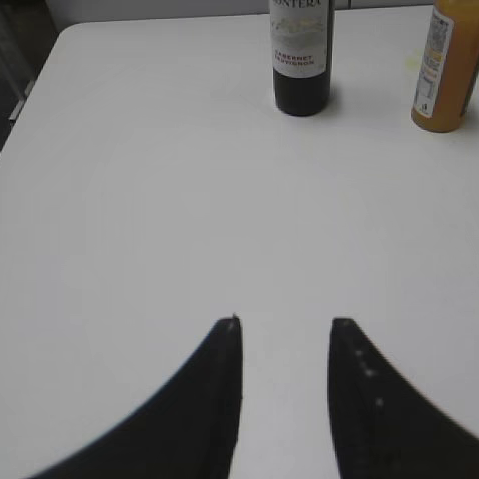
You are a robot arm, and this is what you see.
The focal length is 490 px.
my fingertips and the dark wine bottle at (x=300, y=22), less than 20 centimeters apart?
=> no
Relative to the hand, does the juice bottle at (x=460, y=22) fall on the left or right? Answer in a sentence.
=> To reach the juice bottle at (x=460, y=22), the hand has to go right.
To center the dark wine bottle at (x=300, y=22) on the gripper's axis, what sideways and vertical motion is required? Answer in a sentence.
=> The alignment correction needed for the dark wine bottle at (x=300, y=22) in the gripper frame is 1.7 centimeters right and 8.8 centimeters up.
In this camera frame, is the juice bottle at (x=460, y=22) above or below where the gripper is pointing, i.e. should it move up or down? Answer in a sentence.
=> Judging by the wrist camera, the tool tip reaches alignment with the juice bottle at (x=460, y=22) by moving up.
